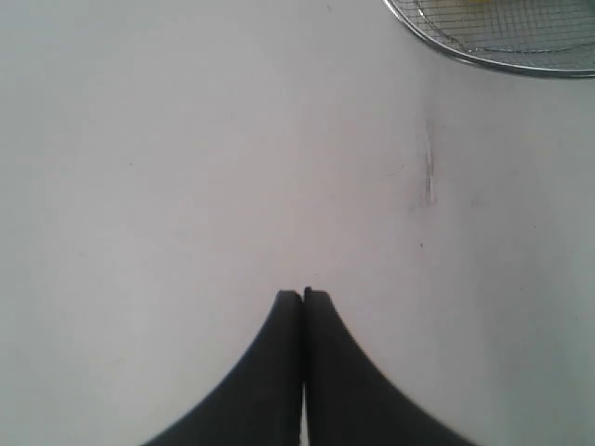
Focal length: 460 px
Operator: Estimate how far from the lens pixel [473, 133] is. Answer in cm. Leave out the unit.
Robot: 37.8
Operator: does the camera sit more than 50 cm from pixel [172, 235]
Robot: Nope
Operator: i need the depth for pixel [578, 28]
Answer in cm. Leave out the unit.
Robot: 38.8
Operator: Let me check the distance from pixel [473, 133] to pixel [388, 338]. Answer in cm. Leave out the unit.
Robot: 18.0
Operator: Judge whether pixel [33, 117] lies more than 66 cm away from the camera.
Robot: Nope
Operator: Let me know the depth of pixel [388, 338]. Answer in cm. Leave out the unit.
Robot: 34.7
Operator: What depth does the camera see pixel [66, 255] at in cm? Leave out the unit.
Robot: 34.9
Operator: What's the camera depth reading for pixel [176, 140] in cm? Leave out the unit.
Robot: 36.7
